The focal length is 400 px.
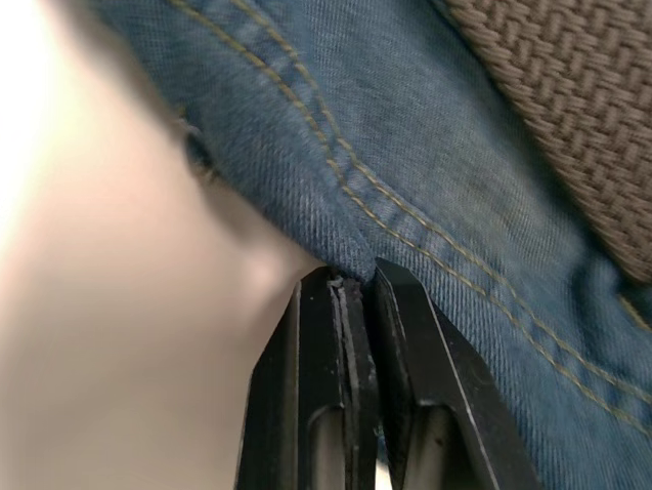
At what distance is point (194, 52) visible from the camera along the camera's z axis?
76 mm

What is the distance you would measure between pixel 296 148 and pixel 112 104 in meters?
0.052

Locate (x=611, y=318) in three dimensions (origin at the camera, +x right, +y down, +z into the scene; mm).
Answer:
(81, 21, 112)

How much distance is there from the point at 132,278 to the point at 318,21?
0.076 meters

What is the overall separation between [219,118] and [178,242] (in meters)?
0.035

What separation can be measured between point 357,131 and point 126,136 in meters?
0.057

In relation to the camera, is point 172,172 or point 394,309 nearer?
point 394,309

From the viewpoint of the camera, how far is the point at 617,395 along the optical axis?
106 millimetres

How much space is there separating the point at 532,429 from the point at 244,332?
6.9 cm

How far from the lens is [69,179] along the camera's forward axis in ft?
0.310

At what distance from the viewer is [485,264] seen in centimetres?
10.1

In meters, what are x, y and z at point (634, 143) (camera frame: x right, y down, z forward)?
(0.081, -0.027, 0.104)

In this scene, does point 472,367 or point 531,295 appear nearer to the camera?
point 472,367

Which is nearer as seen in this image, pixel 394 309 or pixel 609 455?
pixel 394 309

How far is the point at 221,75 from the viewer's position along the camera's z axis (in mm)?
76

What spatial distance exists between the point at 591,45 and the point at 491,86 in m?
0.024

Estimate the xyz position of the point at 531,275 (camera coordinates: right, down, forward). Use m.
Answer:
(0.056, 0.008, 0.109)

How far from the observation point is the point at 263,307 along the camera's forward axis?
0.329 ft

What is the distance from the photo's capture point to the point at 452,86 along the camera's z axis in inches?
4.27

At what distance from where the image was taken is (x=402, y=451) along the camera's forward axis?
0.064 metres

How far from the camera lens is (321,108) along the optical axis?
90 mm
